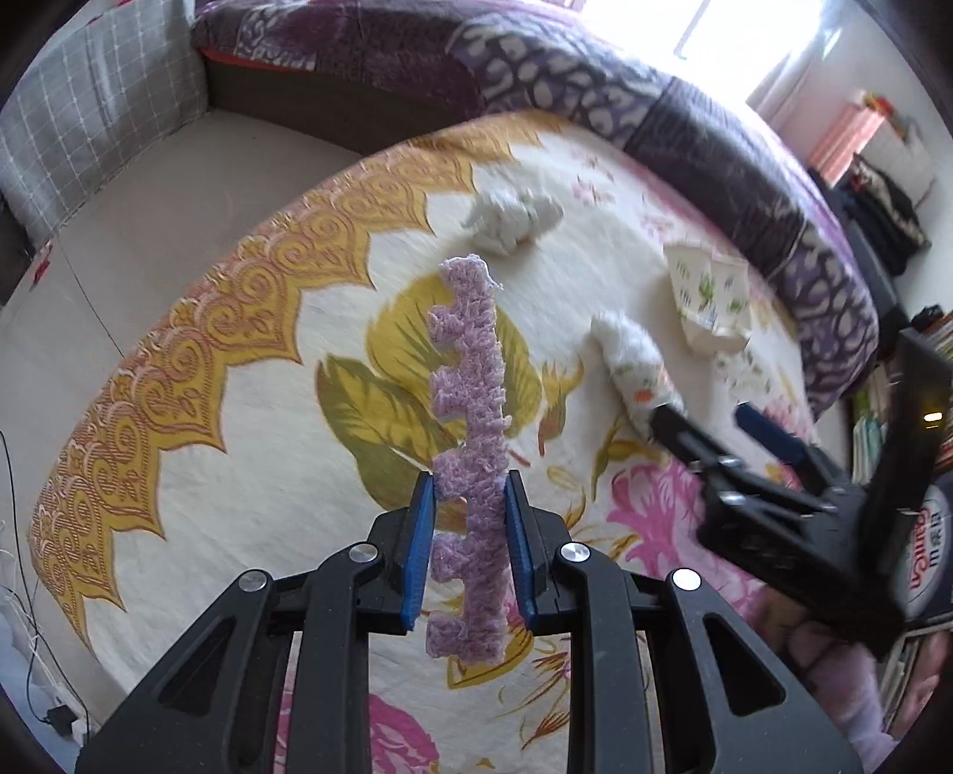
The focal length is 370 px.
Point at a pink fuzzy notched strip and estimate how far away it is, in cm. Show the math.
Pixel: (471, 417)
Endpoints: (434, 459), (507, 460)
Size in pixels = sqrt((507 - 434)**2 + (460 - 459)**2) = 73 px
Real size ~ 2.5 cm
Depth = focal length * real size / size in pixels = 370 * 2.5 / 73 = 12.7 cm
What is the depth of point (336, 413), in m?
0.173
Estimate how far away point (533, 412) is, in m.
0.198
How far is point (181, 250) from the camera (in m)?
0.471
